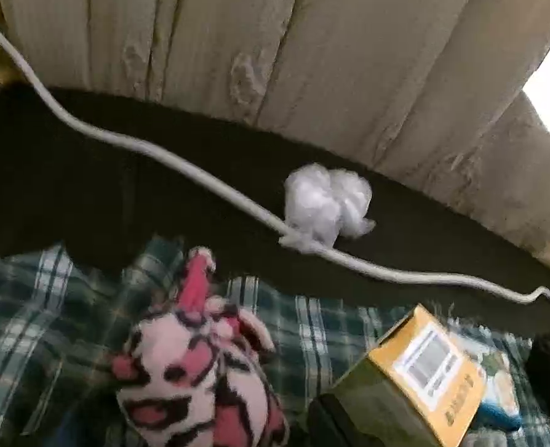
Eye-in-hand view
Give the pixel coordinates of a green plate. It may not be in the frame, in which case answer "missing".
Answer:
missing
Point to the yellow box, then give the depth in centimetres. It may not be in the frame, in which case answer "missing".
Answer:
(x=416, y=389), 10 centimetres
